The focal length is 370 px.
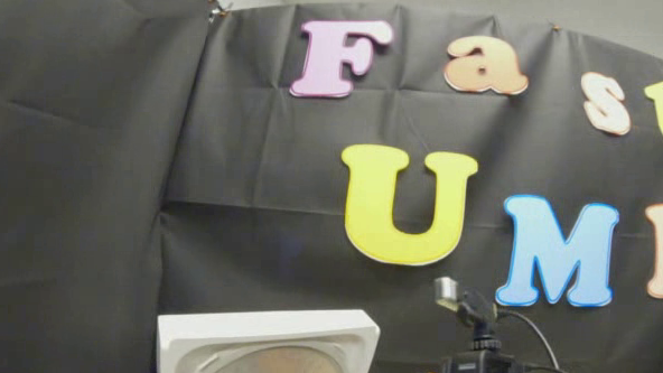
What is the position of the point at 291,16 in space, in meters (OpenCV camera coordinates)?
(-0.141, -0.702, 1.152)

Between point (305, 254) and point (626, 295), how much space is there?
95.8cm

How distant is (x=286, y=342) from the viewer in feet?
1.038

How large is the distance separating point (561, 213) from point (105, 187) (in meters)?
1.196

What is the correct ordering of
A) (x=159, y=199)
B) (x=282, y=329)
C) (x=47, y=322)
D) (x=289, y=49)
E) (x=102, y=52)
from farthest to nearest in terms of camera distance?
(x=289, y=49), (x=159, y=199), (x=102, y=52), (x=47, y=322), (x=282, y=329)

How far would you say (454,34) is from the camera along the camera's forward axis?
1.050 metres

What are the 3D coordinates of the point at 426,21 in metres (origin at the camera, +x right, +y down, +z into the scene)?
(0.317, -0.652, 1.082)

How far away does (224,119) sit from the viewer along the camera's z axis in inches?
41.67

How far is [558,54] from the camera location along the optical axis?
957mm

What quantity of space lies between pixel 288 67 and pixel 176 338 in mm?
1033

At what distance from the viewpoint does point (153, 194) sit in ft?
3.016

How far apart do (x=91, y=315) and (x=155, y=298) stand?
0.231 metres

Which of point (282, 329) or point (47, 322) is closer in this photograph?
point (282, 329)

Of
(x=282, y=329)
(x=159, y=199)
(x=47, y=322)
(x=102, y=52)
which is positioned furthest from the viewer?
(x=159, y=199)

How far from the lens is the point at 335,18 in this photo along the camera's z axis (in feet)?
3.743

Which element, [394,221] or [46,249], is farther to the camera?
[394,221]

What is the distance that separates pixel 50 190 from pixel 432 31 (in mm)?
1198

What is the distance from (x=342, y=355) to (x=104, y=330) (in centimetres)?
66.9

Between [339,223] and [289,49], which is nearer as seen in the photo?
[339,223]

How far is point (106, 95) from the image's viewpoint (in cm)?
75.6

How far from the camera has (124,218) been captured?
0.806 meters

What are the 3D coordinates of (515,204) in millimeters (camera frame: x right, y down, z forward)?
(497, 42, 874)

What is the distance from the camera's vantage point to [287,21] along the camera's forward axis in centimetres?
114.4
